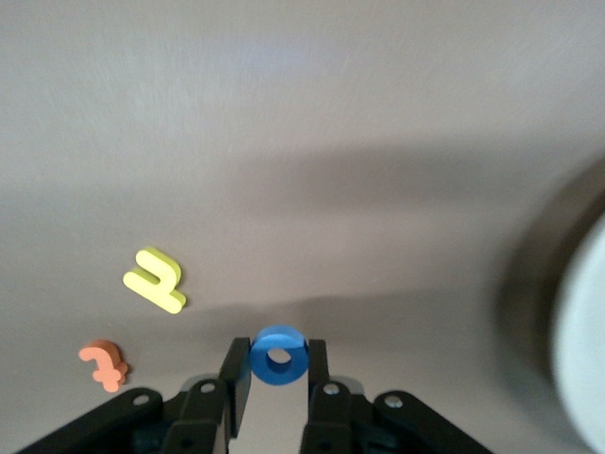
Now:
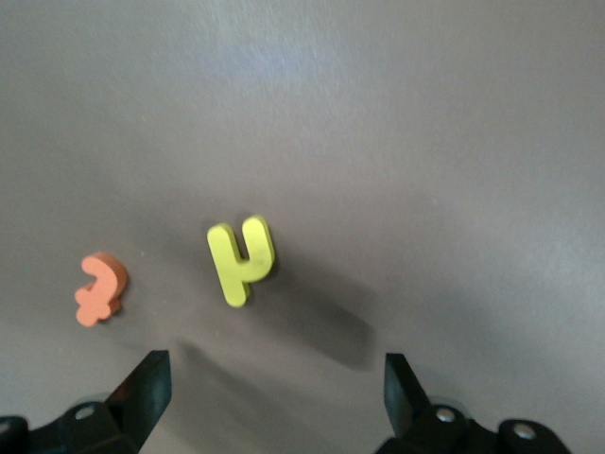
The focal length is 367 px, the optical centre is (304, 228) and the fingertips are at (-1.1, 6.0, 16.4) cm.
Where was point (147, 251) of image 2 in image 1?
[110, 321]
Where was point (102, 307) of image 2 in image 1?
[114, 374]
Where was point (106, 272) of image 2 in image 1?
[97, 352]
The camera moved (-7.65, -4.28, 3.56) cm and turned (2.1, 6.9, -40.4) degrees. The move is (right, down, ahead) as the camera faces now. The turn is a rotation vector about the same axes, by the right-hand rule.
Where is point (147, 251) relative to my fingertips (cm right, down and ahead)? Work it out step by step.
Match in image 1: (110, 321)
Lens distortion: small
Corrected for the turn = (110, 321) rotated by (-2.1, -6.9, 40.4) degrees = (31, 166)
Shift in x = 31 - 147 = -116 px
Pixels from centre = 31 - 304 = -273 px
Depth = (focal length · move right - pixels from centre · move ahead) / shift = (367 · (-7.65) - (-273) · 3.56) / (-116) = (-2807.55 - (-971.88)) / (-116) = -1835.67 / (-116) = 15.8 cm
Right of the camera = (x - centre x) · depth / focal length = (147 - 304) · 15.8 / 367 = -6.8 cm
Down from the camera = (y - centre y) · depth / focal length = (251 - 228) · 15.8 / 367 = 1.0 cm
Offset = (right, down, depth) - fingertips = (-6.8, 1.0, 15.8) - (-1.1, 6.0, 16.4) = (-5.7, -5.0, -0.6) cm
If I closed now, would that point be between the fingertips? no
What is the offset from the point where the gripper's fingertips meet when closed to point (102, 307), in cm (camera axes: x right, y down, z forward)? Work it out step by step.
Match in image 1: (114, 374)
Lens distortion: small
Corrected for the turn = (114, 374) rotated by (-2.1, -6.9, 40.4) degrees = (-6, 212)
Shift in x = -6 - 102 = -108 px
Pixels from centre = -6 - 304 = -310 px
Depth = (focal length · move right - pixels from centre · move ahead) / shift = (367 · (-7.65) - (-310) · 3.56) / (-108) = (-2807.55 - (-1103.6)) / (-108) = -1703.95 / (-108) = 15.8 cm
Right of the camera = (x - centre x) · depth / focal length = (102 - 304) · 15.8 / 367 = -8.7 cm
Down from the camera = (y - centre y) · depth / focal length = (307 - 228) · 15.8 / 367 = 3.4 cm
Offset = (right, down, depth) - fingertips = (-8.7, 3.4, 15.8) - (-1.1, 6.0, 16.4) = (-7.6, -2.6, -0.6) cm
If I closed now, would that point be between the fingertips? no
